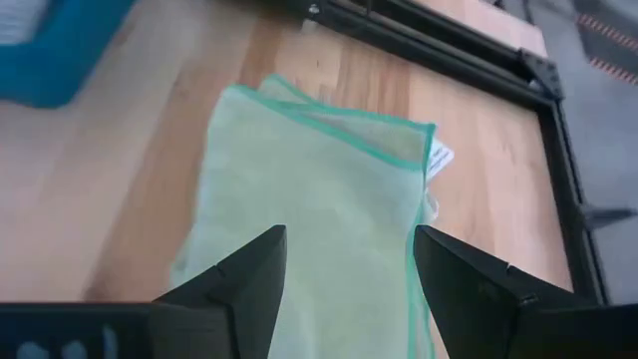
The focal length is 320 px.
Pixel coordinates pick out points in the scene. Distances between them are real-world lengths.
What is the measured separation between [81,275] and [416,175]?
0.786 ft

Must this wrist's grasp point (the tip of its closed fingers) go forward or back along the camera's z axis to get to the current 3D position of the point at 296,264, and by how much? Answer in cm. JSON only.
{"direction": "forward", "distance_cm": 12.1}

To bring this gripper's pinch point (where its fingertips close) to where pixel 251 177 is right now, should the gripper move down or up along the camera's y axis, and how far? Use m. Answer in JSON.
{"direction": "up", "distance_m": 0.022}

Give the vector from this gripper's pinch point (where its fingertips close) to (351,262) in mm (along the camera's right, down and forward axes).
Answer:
(13, 43, 135)

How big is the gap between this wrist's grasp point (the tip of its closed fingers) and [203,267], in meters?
0.136

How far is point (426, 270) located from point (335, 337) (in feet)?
0.490

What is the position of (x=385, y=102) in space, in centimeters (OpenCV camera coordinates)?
(6.5, -7.9, 32.2)

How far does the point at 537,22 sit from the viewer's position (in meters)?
2.445

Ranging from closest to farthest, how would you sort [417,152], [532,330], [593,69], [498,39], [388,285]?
[532,330], [388,285], [417,152], [498,39], [593,69]

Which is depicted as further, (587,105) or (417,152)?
(587,105)

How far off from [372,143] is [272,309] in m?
0.200

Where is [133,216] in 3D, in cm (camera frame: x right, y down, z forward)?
(-12.0, 2.3, 20.6)

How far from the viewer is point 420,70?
0.359 metres

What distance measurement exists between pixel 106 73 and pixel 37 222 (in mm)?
115

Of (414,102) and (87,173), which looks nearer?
(87,173)

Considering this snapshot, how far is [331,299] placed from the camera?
22.9 cm

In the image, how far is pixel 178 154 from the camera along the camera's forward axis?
0.232 m

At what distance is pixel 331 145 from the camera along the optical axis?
10.66 inches

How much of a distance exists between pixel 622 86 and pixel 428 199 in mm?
3212

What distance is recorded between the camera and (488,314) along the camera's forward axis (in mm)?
67

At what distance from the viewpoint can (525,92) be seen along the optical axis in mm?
383

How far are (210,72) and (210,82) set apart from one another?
0.010 meters

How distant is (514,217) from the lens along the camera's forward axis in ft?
1.060

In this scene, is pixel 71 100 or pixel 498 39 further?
pixel 498 39

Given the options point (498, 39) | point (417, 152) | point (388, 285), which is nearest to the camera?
point (388, 285)

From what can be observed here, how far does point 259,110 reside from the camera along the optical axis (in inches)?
10.39

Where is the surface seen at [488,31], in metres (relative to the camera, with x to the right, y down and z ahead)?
(0.233, -0.207, 0.441)
